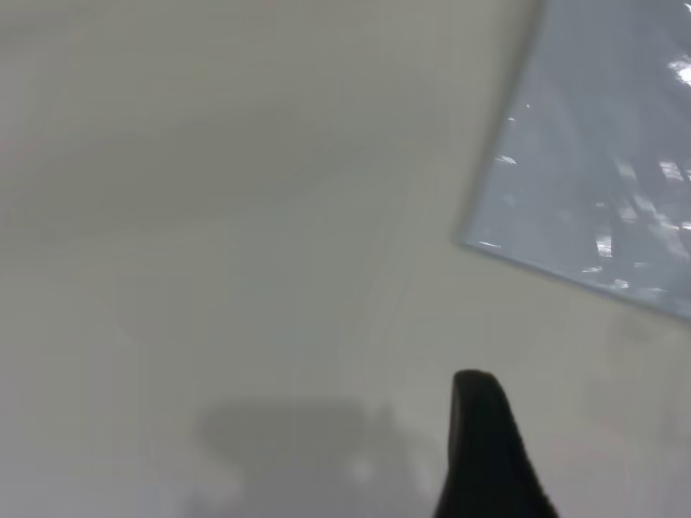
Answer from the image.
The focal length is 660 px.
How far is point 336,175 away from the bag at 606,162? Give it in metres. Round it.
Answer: About 0.18 metres.
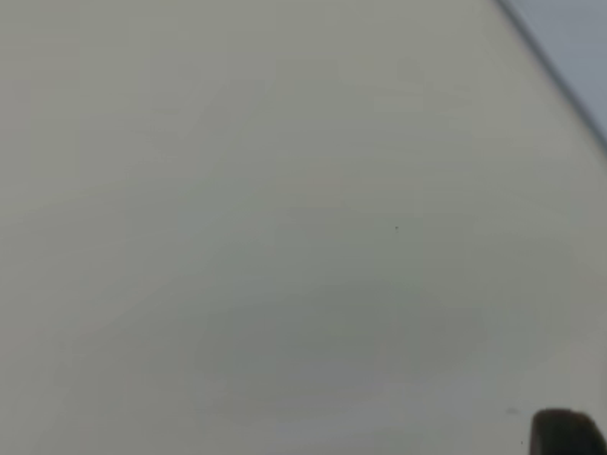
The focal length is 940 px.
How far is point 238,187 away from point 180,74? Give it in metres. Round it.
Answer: About 0.09 metres.
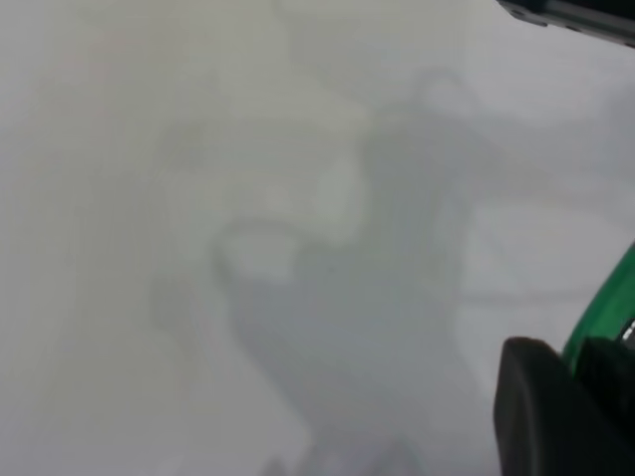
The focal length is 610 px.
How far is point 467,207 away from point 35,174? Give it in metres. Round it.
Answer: About 0.23 metres.
